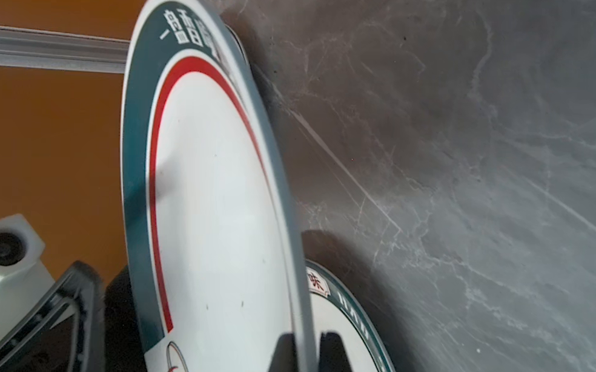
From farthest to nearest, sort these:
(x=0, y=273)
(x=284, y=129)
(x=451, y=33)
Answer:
(x=284, y=129), (x=0, y=273), (x=451, y=33)

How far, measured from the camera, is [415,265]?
9.02 inches

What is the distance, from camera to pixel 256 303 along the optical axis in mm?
143

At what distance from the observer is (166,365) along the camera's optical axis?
21.5 cm

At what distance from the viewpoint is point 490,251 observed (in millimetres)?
191

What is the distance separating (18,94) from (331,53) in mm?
573

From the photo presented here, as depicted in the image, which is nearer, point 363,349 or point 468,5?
point 468,5

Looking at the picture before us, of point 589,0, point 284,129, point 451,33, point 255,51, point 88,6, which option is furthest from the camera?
point 88,6

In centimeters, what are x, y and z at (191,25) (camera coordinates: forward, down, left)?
(12.9, -4.9, 3.5)

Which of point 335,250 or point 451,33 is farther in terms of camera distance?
point 335,250

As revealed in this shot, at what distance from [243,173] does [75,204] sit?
1.952 ft

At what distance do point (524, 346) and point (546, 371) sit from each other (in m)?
0.011

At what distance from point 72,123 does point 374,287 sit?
1.928 feet

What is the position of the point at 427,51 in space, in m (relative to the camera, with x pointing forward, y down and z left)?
(0.208, -0.067, -0.069)

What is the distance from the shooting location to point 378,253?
253 mm

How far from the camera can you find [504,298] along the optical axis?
0.188 m

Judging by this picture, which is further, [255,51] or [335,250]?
[255,51]

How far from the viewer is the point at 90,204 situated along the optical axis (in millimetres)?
647

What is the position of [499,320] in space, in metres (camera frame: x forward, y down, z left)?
(0.192, 0.055, -0.091)

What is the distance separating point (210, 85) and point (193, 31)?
19mm

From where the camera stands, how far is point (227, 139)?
0.143m

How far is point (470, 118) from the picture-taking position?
19.2 cm

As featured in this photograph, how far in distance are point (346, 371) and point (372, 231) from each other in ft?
0.571
